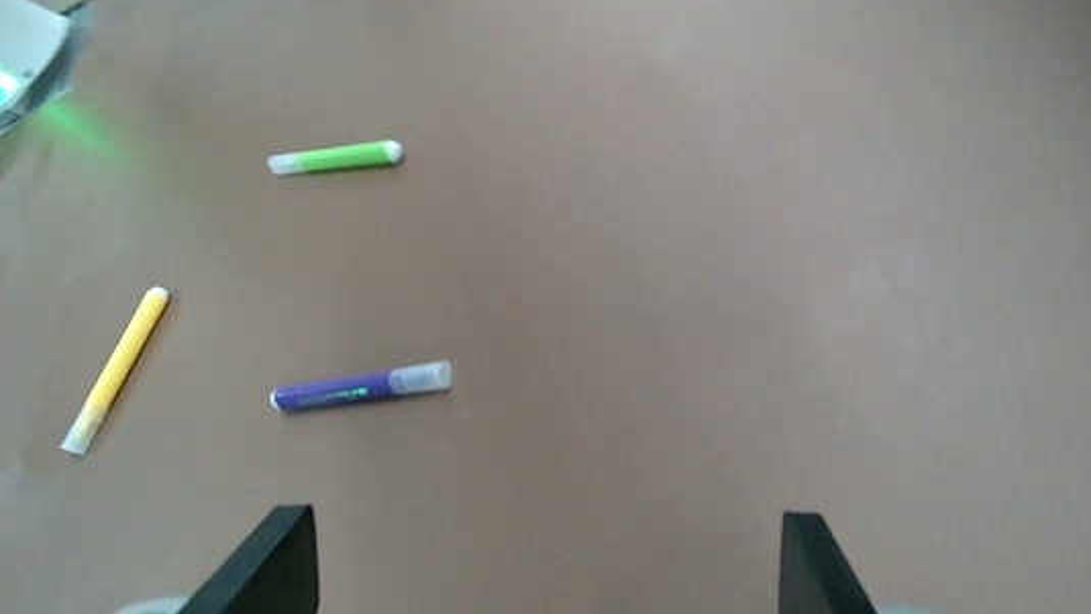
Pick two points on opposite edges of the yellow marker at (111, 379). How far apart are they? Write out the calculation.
Actual size ≈ 13.0 cm
Endpoints: (72, 451), (161, 289)
Size in pixels = sqrt((161 - 72)^2 + (451 - 289)^2) = 185 px
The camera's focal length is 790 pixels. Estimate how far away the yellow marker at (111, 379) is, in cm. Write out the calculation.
Distance from the camera = focal length * actual size / size in pixels = 790 * 13.0 / 185 = 55.5 cm
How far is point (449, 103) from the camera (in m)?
0.59
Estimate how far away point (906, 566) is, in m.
0.31
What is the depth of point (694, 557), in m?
0.35
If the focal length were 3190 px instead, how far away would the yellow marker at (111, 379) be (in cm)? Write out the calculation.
Distance from the camera = focal length * actual size / size in pixels = 3190 * 13.0 / 185 = 224.2 cm
